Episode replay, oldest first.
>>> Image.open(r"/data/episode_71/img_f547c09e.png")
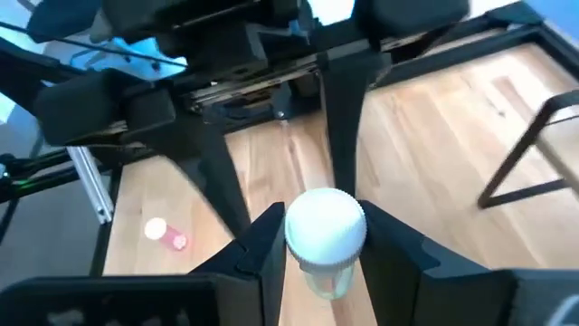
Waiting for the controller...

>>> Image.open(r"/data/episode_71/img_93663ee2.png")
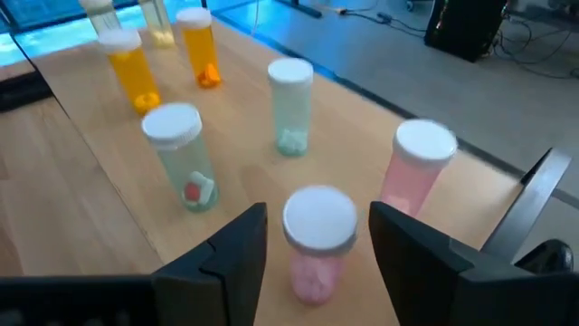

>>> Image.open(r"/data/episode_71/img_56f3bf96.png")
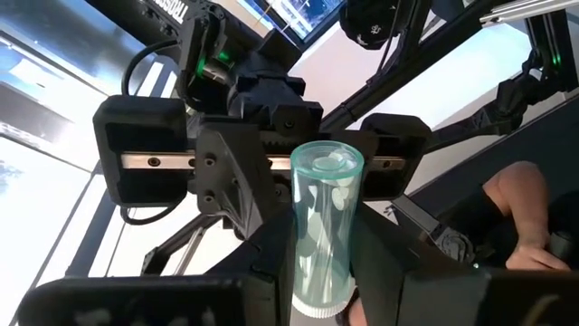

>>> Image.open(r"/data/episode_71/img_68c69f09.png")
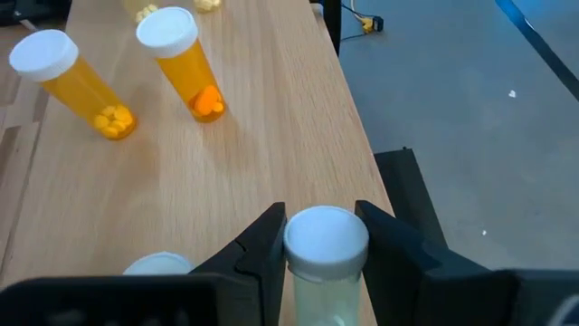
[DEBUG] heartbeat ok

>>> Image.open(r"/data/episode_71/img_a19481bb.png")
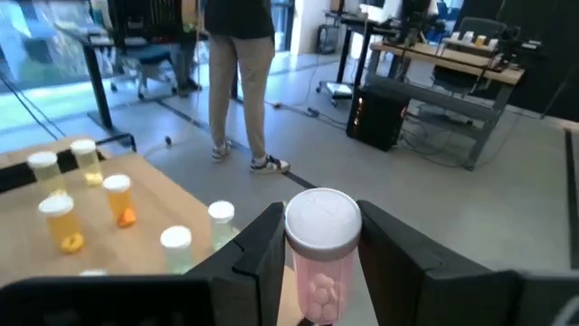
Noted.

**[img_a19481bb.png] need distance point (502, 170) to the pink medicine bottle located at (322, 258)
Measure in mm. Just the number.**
3262

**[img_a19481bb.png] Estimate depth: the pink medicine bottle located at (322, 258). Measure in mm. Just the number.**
89

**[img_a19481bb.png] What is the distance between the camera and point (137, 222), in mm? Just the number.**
357

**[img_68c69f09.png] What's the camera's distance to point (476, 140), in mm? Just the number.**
1264

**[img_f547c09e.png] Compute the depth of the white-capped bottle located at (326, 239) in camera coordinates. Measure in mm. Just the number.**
89

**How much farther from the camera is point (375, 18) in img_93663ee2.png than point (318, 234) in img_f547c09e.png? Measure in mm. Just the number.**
2729

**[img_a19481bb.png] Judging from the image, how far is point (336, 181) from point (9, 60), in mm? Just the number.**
3306

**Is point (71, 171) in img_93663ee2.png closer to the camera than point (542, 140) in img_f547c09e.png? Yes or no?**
no

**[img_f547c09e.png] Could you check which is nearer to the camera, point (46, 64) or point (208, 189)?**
point (208, 189)

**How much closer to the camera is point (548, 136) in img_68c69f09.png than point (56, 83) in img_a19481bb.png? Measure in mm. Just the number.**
1840

